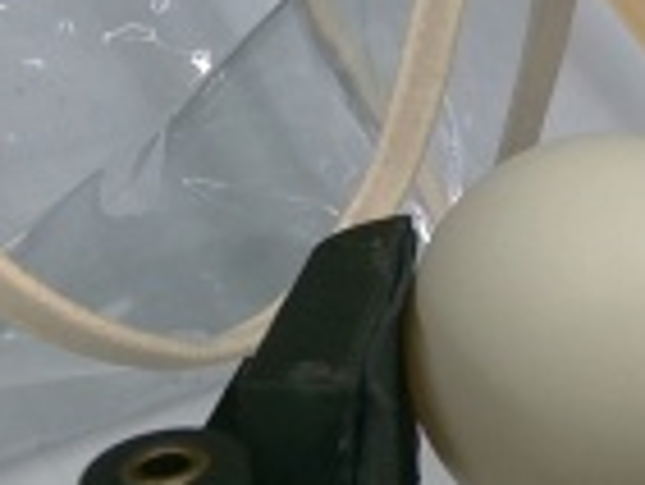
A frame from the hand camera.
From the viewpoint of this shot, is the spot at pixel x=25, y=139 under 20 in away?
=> Yes
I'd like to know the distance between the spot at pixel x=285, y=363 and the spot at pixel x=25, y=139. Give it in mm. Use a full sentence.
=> The 3D distance between the spot at pixel x=285, y=363 and the spot at pixel x=25, y=139 comes to 314 mm.
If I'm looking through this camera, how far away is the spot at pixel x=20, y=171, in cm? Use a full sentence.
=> The camera sees the spot at pixel x=20, y=171 at a depth of 36.2 cm.
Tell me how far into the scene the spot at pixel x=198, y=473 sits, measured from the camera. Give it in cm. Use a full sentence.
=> The distance from the camera to the spot at pixel x=198, y=473 is 7.0 cm.
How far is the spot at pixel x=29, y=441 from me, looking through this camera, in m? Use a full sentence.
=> The spot at pixel x=29, y=441 is at a depth of 0.313 m.
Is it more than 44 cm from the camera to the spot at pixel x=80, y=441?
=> No
